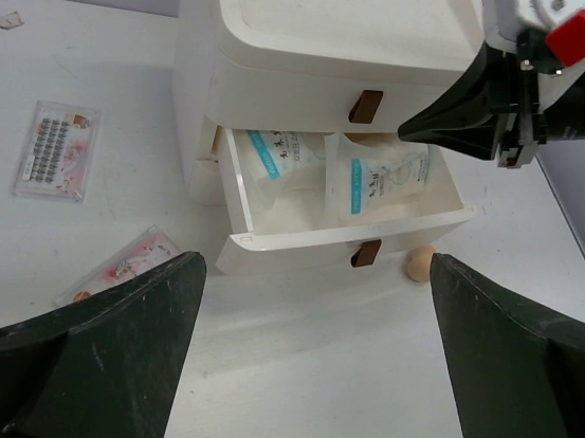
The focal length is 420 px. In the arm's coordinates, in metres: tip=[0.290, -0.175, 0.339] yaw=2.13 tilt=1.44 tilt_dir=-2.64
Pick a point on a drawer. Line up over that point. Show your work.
Drawer: pixel (280, 238)
Where the gripper would land: (192, 389)
Offset right in the picture: about 0.034 m
Offset up in the picture: about 0.100 m
Picture right, in the arm's axes = (cos(yaw), sin(yaw)) = (cos(2.13), sin(2.13)) = (-0.531, 0.848)
Picture up, in the arm's axes = (-sin(yaw), cos(yaw)) = (-0.848, -0.531)
Move = offset right * picture right + offset up * picture up = 0.034 * (-0.531, 0.848) + 0.100 * (-0.848, -0.531) = (-0.103, -0.024) m
Target = tip + move = (0.290, -0.175) + (-0.103, -0.024) = (0.187, -0.199) m
Length of the move = sqrt((-0.103)^2 + (-0.024)^2) = 0.106 m
Lined up before moving (within 0.02 m)? 0.106 >= 0.02, so no
